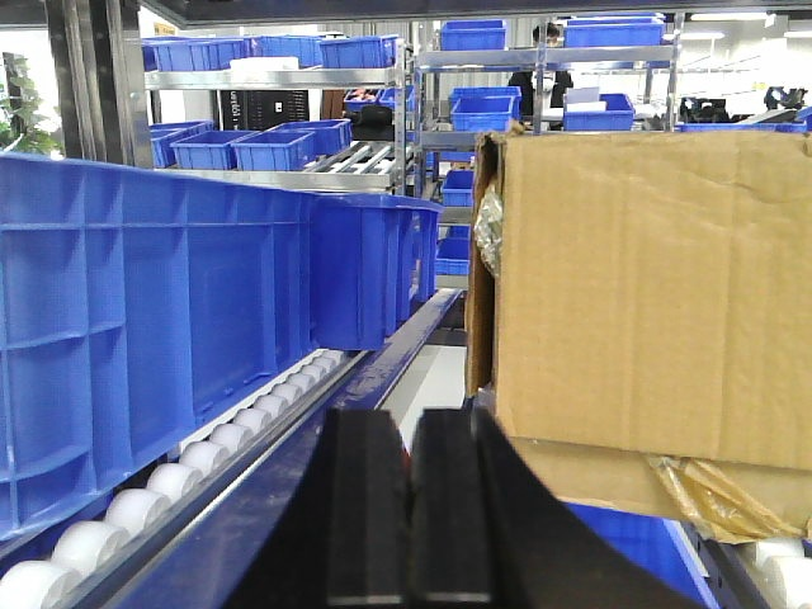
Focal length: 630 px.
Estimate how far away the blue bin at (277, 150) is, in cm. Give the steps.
Actual size: about 32.2 cm
Edges: (234, 150), (312, 150)
Size in pixels = 312 - 234 = 78 px
Distance from the camera = focal length * actual size / size in pixels = 630 * 32.2 / 78 = 260.1 cm
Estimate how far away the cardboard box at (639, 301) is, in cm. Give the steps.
Actual size: about 19.0 cm
Edges: (639, 133), (639, 511)
Size in pixels = 511 - 133 = 378 px
Distance from the camera = focal length * actual size / size in pixels = 630 * 19.0 / 378 = 31.7 cm
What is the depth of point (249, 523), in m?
0.26
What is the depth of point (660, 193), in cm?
30.1
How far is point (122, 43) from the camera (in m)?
0.88
